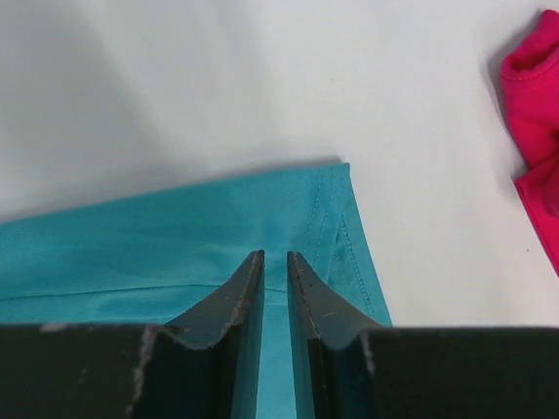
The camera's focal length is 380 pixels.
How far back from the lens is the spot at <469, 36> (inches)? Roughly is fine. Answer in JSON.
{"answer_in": 8}
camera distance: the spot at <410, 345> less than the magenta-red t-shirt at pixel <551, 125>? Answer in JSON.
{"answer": true}
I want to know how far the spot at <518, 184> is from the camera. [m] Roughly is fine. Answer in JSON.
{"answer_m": 0.23}
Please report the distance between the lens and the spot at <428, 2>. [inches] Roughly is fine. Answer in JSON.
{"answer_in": 8}
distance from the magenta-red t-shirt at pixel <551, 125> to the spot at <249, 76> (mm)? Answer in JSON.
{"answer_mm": 178}
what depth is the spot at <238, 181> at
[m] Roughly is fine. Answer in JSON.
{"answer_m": 0.19}
